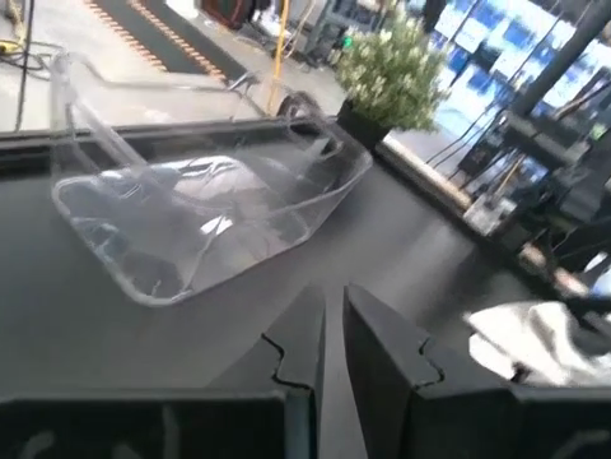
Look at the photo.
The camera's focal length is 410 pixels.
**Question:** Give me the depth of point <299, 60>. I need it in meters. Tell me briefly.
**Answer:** The image puts point <299, 60> at a depth of 4.46 m.

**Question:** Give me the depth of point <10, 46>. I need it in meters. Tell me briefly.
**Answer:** The image puts point <10, 46> at a depth of 1.99 m.

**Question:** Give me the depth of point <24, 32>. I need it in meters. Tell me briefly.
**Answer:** The image puts point <24, 32> at a depth of 2.20 m.

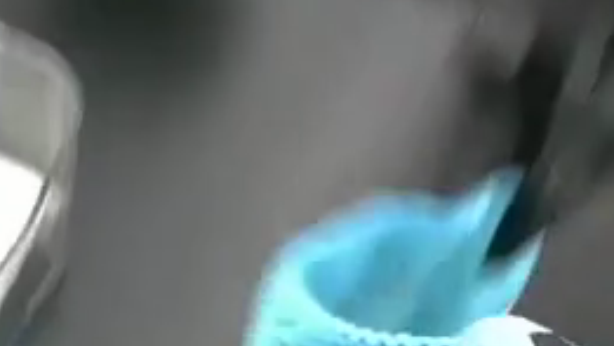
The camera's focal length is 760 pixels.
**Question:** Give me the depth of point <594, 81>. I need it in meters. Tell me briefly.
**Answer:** The image puts point <594, 81> at a depth of 0.23 m.

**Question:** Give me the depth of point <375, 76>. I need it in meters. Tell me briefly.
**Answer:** The image puts point <375, 76> at a depth of 0.49 m.

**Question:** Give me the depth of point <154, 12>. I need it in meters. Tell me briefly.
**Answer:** The image puts point <154, 12> at a depth of 0.49 m.

